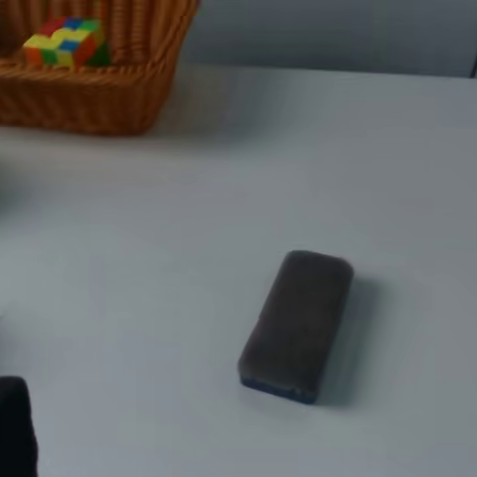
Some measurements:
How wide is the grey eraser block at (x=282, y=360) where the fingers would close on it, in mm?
51
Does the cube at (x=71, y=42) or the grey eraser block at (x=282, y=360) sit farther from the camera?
cube
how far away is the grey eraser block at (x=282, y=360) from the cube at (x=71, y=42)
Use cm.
39.9
